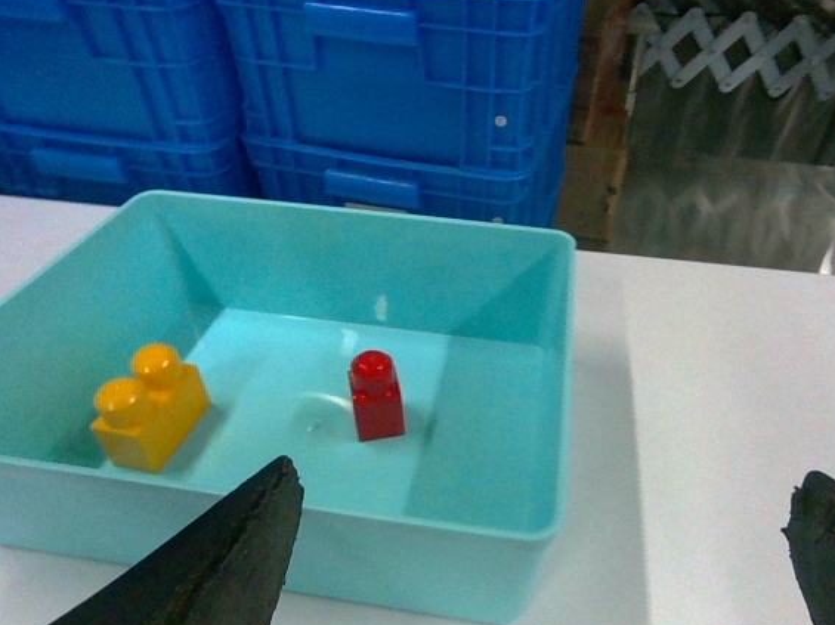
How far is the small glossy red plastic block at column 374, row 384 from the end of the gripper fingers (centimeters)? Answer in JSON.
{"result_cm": 27.0}

